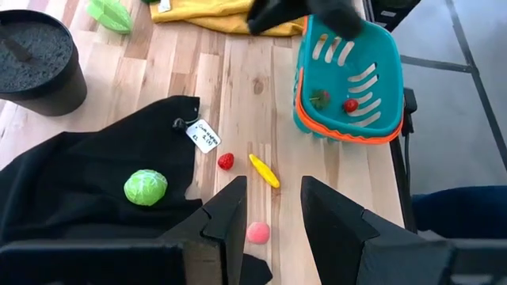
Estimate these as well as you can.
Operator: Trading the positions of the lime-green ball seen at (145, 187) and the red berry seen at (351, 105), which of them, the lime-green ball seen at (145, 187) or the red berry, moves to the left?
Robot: the red berry
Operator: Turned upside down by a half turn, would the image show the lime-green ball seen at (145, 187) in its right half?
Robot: yes
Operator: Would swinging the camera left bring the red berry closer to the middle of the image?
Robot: no
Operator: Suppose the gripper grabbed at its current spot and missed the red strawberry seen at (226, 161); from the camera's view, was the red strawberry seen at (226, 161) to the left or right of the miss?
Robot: left
